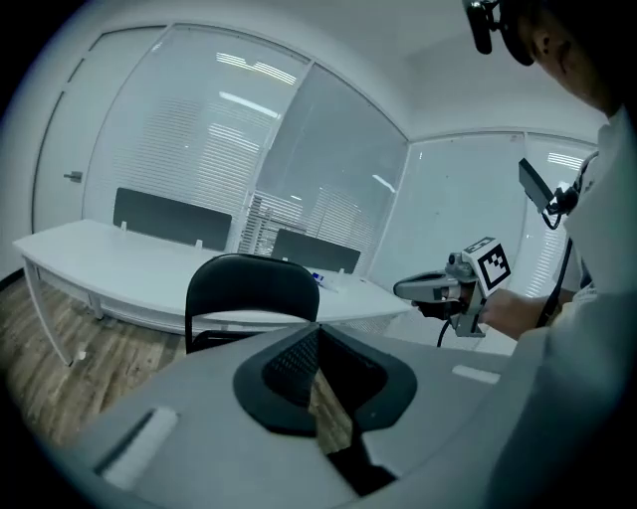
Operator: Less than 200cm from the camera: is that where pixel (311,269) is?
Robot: yes
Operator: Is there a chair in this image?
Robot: yes
